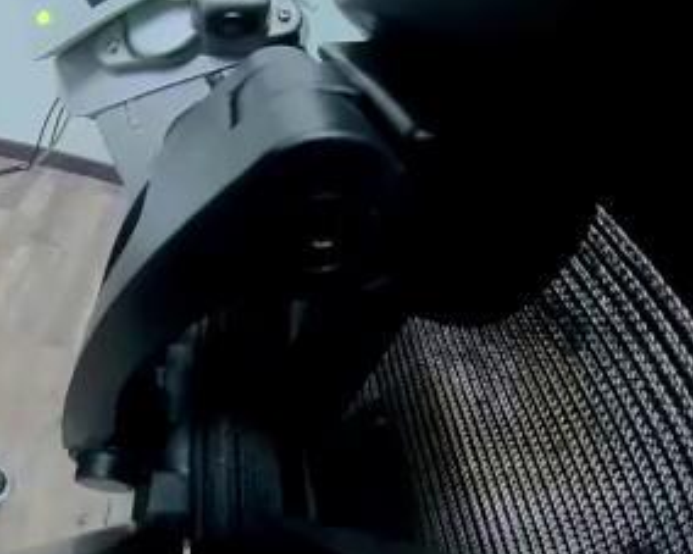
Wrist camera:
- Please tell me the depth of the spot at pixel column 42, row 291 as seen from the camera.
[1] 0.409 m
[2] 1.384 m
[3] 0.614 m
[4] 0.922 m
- 4
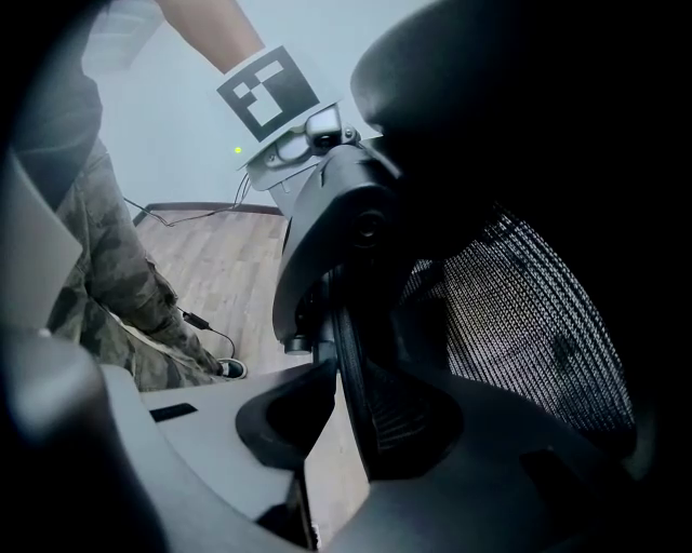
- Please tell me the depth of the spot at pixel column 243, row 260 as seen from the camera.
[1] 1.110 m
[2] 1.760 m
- 1
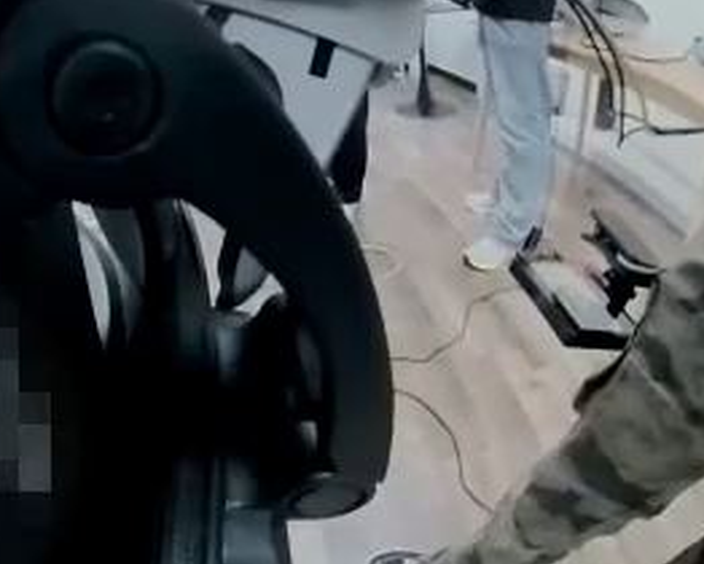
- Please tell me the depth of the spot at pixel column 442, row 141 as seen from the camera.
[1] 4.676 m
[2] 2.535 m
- 2
